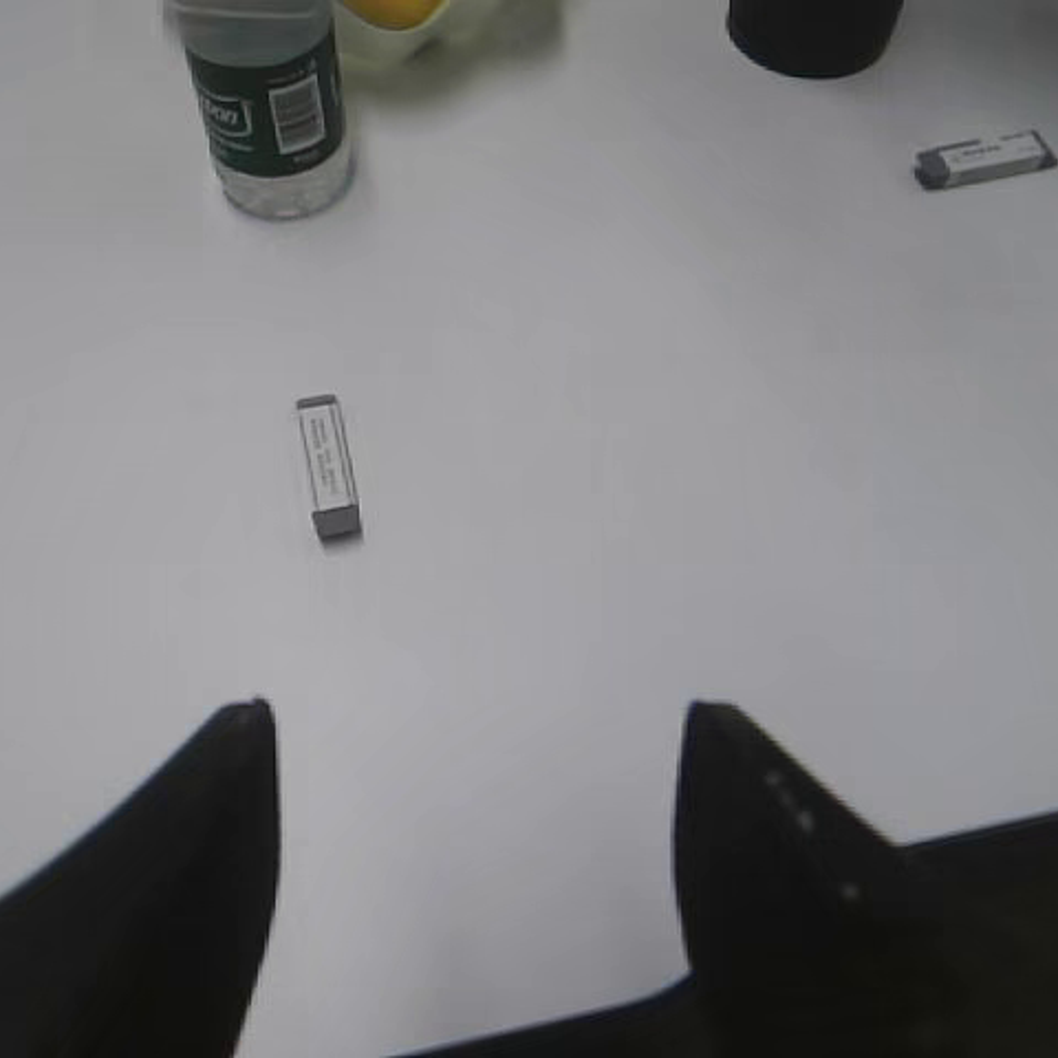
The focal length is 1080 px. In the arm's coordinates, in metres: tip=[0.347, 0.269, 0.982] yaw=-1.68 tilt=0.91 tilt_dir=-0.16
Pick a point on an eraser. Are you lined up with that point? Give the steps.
Eraser: at (320, 413)
Going straight down, the gripper lands at: (414, 1007)
Gap right in the picture ≈ -0.040 m
Gap up in the picture ≈ 0.195 m
Picture right, in the arm's axes = (cos(yaw), sin(yaw)) = (cos(-1.68), sin(-1.68)) = (-0.109, -0.994)
Picture up, in the arm's axes = (-sin(yaw), cos(yaw)) = (0.994, -0.109)
Move = gap right × picture right + gap up × picture up = -0.040 × (-0.109, -0.994) + 0.195 × (0.994, -0.109) = (0.198, 0.019) m
Target = tip + move = (0.347, 0.269) + (0.198, 0.019) = (0.545, 0.288) m
Length of the move = √(0.198² + 0.019²) = 0.199 m
Lined up (within 0.02 m)? 0.199 ≥ 0.02, so no
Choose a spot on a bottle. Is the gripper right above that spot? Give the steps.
Bottle: at (265, 71)
Going straight down, the gripper lands at: (414, 1007)
Gap right in the picture ≈ -0.066 m
Gap up in the picture ≈ 0.300 m
Picture right, in the arm's axes = (cos(yaw), sin(yaw)) = (cos(-1.68), sin(-1.68)) = (-0.109, -0.994)
Picture up, in the arm's axes = (-sin(yaw), cos(yaw)) = (0.994, -0.109)
Move = gap right × picture right + gap up × picture up = -0.066 × (-0.109, -0.994) + 0.300 × (0.994, -0.109) = (0.305, 0.033) m
Target = tip + move = (0.347, 0.269) + (0.305, 0.033) = (0.652, 0.302) m
Length of the move = √(0.305² + 0.033²) = 0.307 m
Lined up (within 0.02 m)? 0.307 ≥ 0.02, so no
